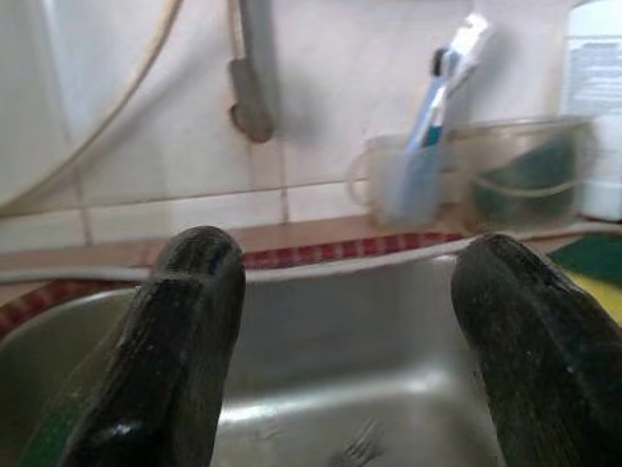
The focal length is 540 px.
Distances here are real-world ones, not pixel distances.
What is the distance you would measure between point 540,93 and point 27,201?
0.502 m

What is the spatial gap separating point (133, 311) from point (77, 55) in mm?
447

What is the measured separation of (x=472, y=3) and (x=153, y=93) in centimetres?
30.5

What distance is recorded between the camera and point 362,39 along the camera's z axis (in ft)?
1.596

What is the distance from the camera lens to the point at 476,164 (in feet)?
1.453

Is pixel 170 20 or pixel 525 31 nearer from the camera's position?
pixel 170 20

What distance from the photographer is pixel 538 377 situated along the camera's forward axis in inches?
2.86

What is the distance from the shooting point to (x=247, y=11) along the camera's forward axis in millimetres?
437

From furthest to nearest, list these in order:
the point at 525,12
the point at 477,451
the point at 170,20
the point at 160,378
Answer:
1. the point at 525,12
2. the point at 477,451
3. the point at 170,20
4. the point at 160,378

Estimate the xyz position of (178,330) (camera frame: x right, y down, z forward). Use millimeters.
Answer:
(-17, 12, 67)

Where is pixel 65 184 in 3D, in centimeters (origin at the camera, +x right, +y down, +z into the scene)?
(-22.2, -4.5, 48.1)

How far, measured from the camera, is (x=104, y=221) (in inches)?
19.64

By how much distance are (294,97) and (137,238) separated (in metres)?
0.200

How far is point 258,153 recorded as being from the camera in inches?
19.94

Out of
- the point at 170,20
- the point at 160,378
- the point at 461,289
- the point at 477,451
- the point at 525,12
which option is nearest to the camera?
the point at 160,378

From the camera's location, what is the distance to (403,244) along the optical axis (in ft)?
1.570

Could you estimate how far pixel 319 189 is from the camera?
1.730 ft

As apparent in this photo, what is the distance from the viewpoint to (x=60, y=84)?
453mm

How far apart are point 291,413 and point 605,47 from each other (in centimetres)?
41.9

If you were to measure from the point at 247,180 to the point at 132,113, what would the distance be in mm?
120

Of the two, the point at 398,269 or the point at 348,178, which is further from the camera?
the point at 348,178

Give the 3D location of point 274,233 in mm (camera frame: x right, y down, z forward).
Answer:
(-35, -1, 511)
